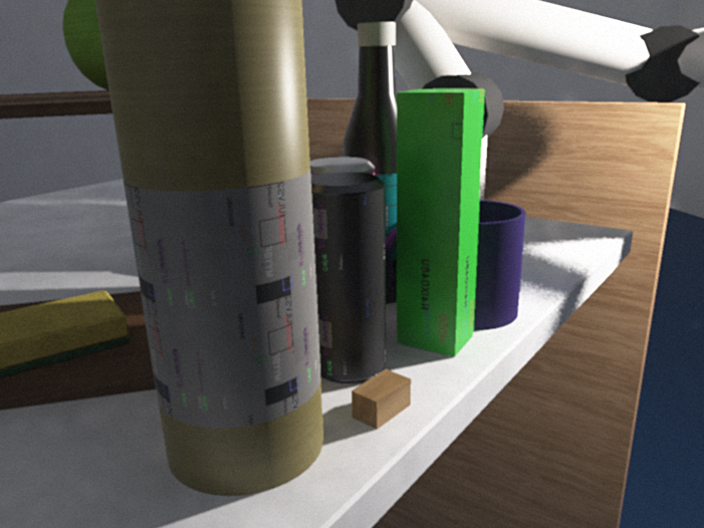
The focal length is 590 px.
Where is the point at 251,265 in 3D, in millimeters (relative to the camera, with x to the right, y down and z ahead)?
(-44, 1, 258)

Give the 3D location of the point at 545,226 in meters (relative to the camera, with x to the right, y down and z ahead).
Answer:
(0.243, -0.047, 0.741)

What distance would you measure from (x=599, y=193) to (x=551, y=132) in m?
0.114

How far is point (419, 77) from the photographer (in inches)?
24.65

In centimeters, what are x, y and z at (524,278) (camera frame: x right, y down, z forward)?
(16.7, 1.4, 57.1)

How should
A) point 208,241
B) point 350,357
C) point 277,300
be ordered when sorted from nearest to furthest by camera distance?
1. point 208,241
2. point 277,300
3. point 350,357

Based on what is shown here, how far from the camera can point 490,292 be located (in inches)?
17.90

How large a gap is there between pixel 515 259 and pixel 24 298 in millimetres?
450

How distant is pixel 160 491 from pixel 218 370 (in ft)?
0.265

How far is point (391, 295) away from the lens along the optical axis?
51.8cm

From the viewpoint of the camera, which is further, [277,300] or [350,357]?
[350,357]

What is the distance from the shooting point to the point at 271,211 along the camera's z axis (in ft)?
0.841

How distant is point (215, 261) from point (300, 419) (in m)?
0.098

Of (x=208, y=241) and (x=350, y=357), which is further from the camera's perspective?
(x=350, y=357)

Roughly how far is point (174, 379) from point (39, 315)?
216 mm

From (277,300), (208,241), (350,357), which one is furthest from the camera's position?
(350,357)

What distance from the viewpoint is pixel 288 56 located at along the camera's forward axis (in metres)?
0.248

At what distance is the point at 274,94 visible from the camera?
9.63 inches

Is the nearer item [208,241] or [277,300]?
[208,241]

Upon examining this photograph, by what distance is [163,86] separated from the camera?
230mm

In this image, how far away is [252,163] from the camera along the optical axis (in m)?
0.245

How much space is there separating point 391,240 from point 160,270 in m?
0.247

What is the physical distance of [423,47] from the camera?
2.021 ft
